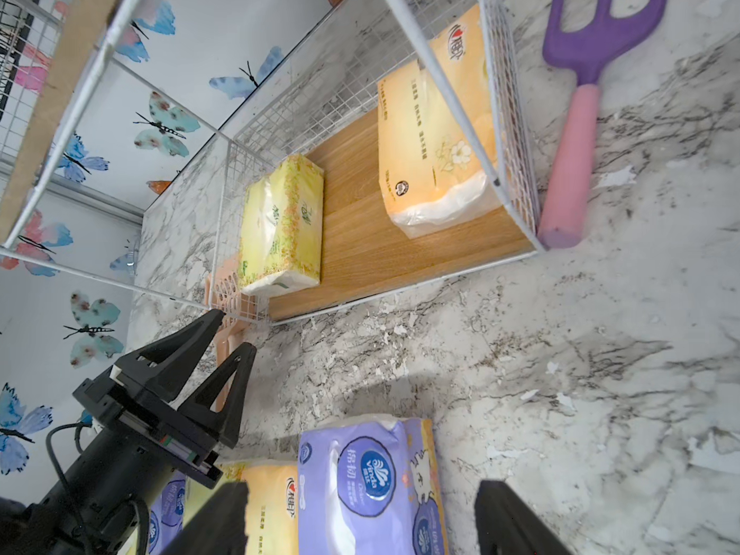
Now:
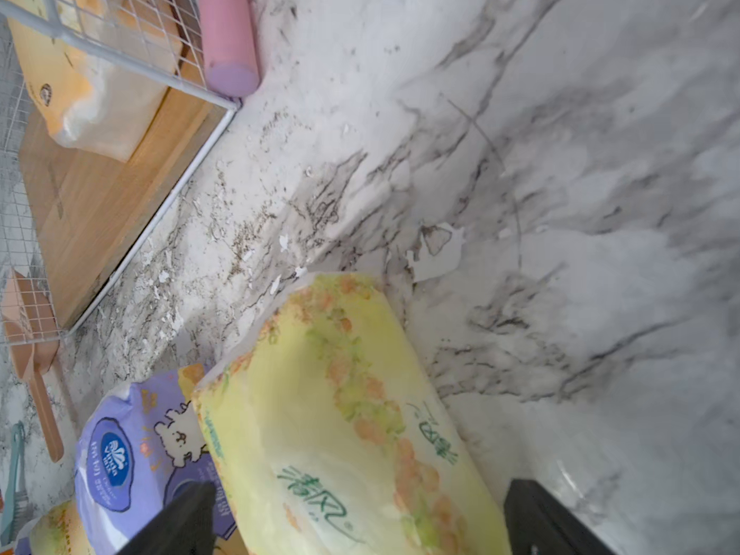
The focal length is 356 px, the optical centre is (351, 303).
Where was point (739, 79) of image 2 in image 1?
out of view
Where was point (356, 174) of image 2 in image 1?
[654, 356]
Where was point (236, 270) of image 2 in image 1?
[487, 363]
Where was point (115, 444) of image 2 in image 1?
[380, 464]
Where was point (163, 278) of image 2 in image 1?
[398, 330]
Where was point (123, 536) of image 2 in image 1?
[351, 535]
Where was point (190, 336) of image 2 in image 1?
[411, 388]
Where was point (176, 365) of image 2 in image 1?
[384, 402]
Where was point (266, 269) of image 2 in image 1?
[523, 378]
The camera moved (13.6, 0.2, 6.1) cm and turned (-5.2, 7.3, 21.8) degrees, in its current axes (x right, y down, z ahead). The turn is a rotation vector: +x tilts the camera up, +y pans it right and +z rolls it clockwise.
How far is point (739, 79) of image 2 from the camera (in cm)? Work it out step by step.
In image 1: out of view, so can't triangulate
Depth ≈ 9.0 cm
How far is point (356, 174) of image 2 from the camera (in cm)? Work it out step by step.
In image 1: (654, 356)
Lens distortion: small, but non-square pixels can throw off triangulation
Depth ≈ 15.6 cm
